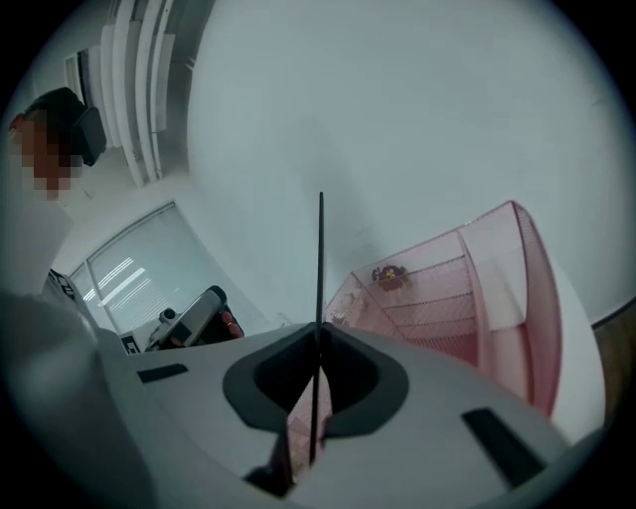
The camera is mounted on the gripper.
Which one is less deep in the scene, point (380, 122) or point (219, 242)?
Point (380, 122)
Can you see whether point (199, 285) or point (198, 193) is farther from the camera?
Point (198, 193)
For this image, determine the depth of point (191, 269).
Approximately 1082 millimeters
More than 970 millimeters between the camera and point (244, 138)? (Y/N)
N
